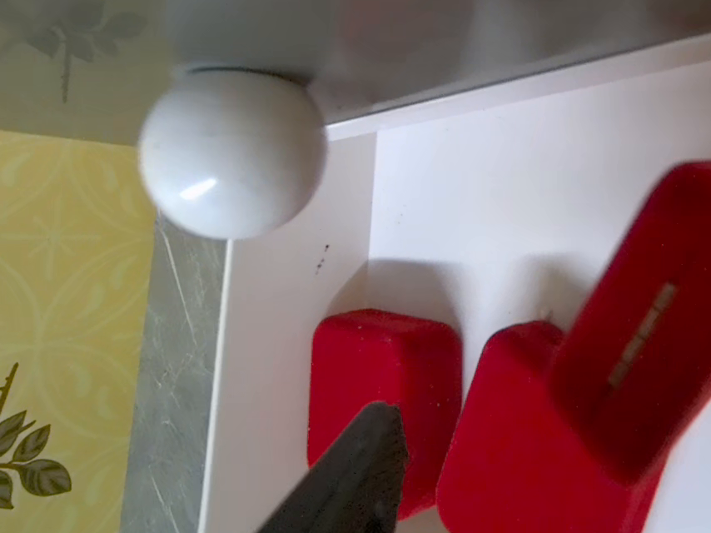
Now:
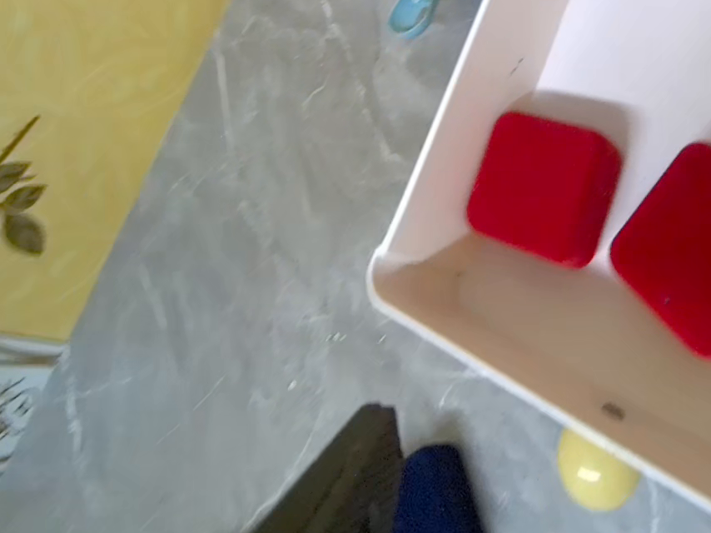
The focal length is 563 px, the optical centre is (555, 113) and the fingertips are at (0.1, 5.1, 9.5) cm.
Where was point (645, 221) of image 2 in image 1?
[461, 460]
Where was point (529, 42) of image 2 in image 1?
[328, 228]
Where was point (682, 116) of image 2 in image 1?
[508, 264]
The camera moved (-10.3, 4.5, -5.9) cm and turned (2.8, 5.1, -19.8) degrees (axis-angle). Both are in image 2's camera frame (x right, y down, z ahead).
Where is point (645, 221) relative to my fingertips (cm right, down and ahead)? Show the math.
Same point in image 1: (461, 460)
Lens distortion: small
Without the rotation = (461, 460) rotated by (-2.8, -5.1, 19.8) degrees = (281, 444)
Shift in x = 281 - 645 = -364 px
Pixels from centre = 281 - 555 = -274 px
Depth = (focal length · move right - pixels from centre · move ahead) / shift = (563 · (-10.3) - (-274) · (-5.9)) / (-364) = (-5798.9 - 1616.6) / (-364) = -7415.5 / (-364) = 20.4 cm
Right of the camera ≈ 3.3 cm
Down from the camera ≈ 3.6 cm
From the fingertips = (right, down, depth) - fingertips = (3.3, 3.6, 20.4) - (0.1, 5.1, 9.5) = (3.2, -1.5, 10.9) cm
Between the fingers? no
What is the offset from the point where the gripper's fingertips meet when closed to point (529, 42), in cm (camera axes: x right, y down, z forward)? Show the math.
Same point in image 1: (328, 228)
Lens distortion: small
Without the rotation = (328, 228) rotated by (-2.8, -5.1, 19.8) degrees = (234, 165)
Shift in x = 234 - 529 = -295 px
Pixels from centre = 234 - 555 = -321 px
Depth = (focal length · move right - pixels from centre · move ahead) / shift = (563 · (-10.3) - (-321) · (-5.9)) / (-295) = (-5798.9 - 1893.9) / (-295) = -7692.8 / (-295) = 26.1 cm
Right of the camera ≈ -1.2 cm
Down from the camera ≈ -3.1 cm
From the fingertips = (right, down, depth) - fingertips = (-1.2, -3.1, 26.1) - (0.1, 5.1, 9.5) = (-1.3, -8.2, 16.6) cm
Between the fingers? no
